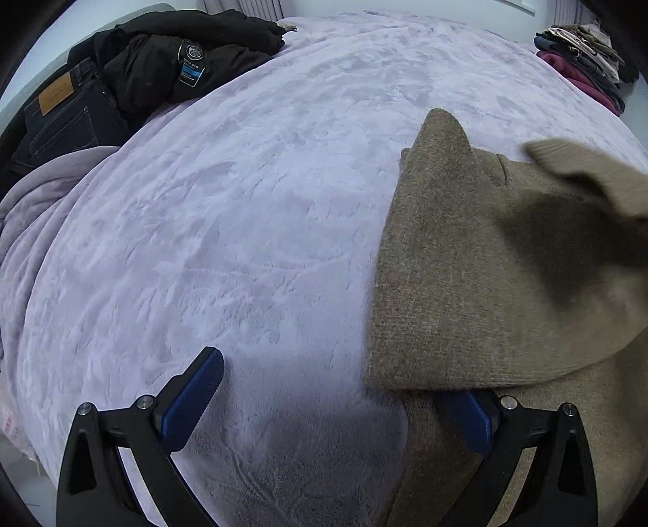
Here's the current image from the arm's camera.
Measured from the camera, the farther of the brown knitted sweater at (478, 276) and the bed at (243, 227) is the bed.
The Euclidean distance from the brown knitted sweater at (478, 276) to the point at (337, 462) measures 10.1 centimeters.
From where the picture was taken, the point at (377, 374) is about 9.0 centimeters away.
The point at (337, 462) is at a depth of 8.3 centimeters.
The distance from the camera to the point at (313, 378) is 9.7 centimeters.
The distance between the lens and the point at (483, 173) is 12.9 centimeters.
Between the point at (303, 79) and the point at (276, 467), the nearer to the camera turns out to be the point at (276, 467).
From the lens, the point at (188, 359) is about 10.7 centimeters away.
